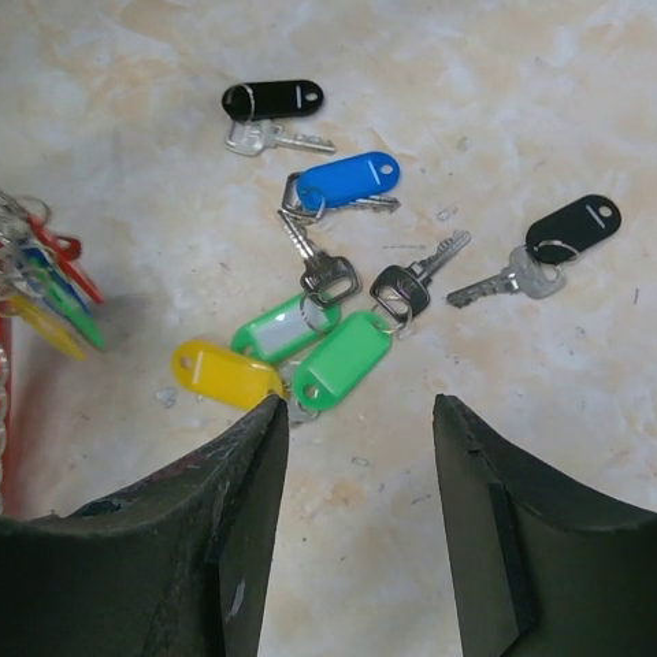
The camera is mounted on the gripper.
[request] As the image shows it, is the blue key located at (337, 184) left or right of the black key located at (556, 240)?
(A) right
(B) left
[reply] B
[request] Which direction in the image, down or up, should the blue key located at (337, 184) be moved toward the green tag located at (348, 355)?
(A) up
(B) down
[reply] B
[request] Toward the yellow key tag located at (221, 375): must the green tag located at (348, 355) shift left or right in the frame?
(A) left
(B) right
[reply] A
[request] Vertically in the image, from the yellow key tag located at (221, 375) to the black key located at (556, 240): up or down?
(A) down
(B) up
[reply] B
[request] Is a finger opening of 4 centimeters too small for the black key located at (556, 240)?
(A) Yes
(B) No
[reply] B
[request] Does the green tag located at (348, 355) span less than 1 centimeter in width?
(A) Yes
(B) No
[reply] B
